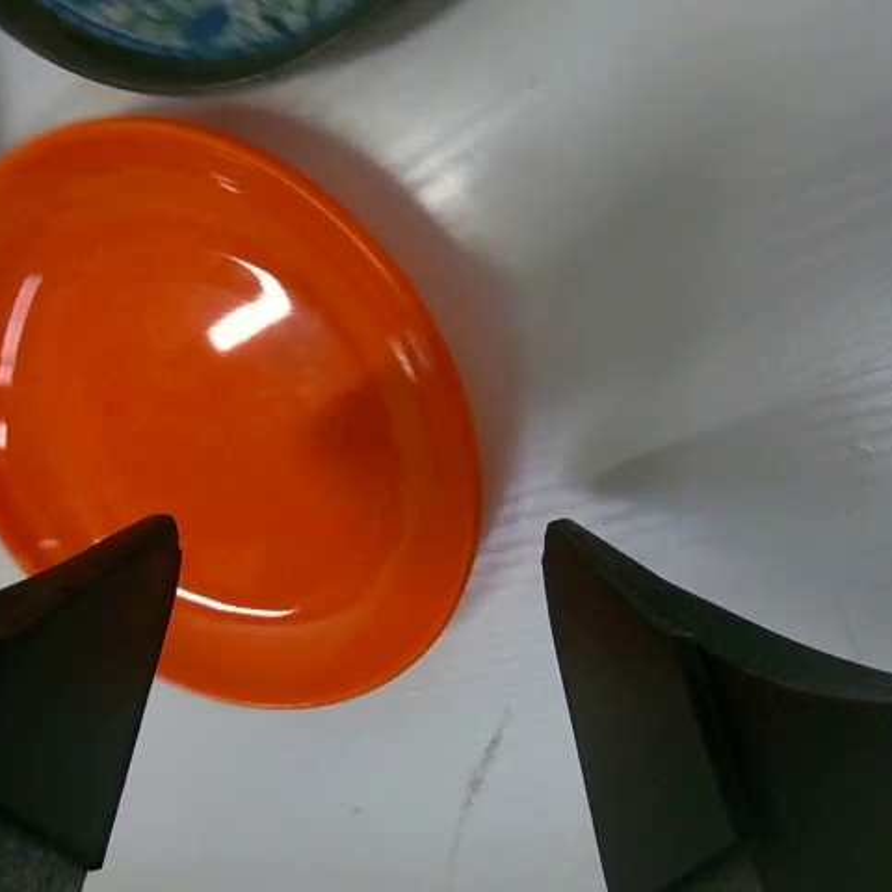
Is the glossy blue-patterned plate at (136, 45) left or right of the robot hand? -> Left, that's it.
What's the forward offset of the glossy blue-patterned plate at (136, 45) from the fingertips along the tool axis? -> I'd say 72 mm.
